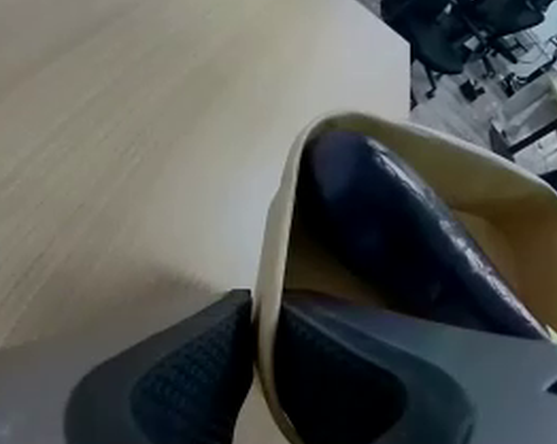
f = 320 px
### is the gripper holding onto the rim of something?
yes, it is

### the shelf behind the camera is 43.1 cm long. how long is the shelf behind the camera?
the shelf behind the camera is 43.1 cm long.

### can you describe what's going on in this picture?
a gripper with dark textured fingers is pinching the rim of a cream-colored container that has a shiny, dark purple, elongated object in it. it's over a light wood-look tabletop. past the table edge there's a grey floor with some black office chairs.

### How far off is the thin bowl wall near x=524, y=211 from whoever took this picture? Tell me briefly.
Somewhere near 6.5 in.

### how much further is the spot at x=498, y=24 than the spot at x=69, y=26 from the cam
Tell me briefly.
That's about 51.6 in.

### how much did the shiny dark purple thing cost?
can't tell from the photo

